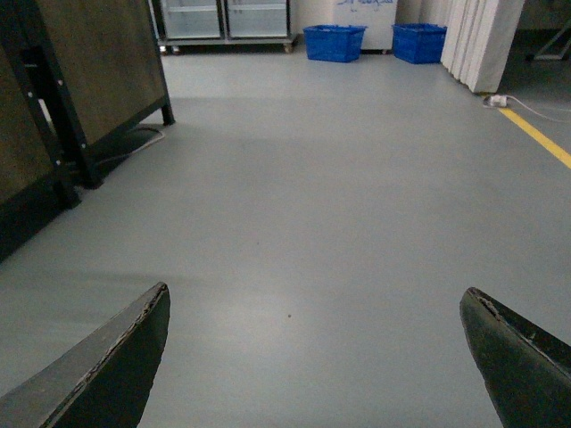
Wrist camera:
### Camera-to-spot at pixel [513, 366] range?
It's roughly 79 millimetres from the lens.

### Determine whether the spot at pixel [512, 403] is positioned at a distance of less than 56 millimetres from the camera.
No

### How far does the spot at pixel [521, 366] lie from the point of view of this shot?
Somewhere near 77 millimetres.

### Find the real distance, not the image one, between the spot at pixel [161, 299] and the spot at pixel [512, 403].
Roughly 87 millimetres in a straight line.

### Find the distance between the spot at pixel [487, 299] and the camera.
I'd say 90 millimetres.

